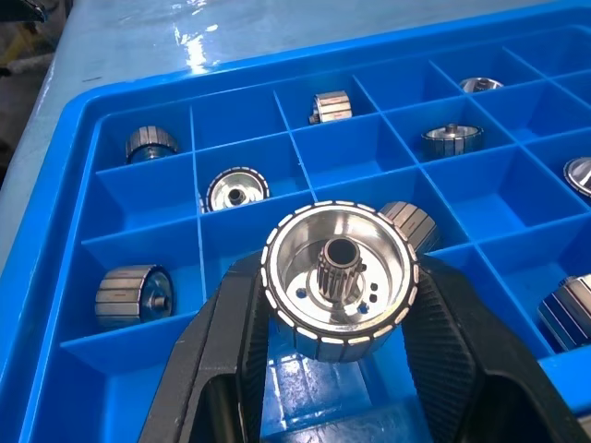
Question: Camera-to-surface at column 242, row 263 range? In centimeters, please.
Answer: The depth is 9.0 cm.

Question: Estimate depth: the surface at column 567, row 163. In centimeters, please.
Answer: It's 17.7 cm away.

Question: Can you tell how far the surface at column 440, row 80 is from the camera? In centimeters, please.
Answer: Looks like 21.1 cm.

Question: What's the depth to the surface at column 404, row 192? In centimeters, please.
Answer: Somewhere near 17.2 cm.

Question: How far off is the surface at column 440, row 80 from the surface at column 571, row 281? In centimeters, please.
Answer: I get 13.2 cm.

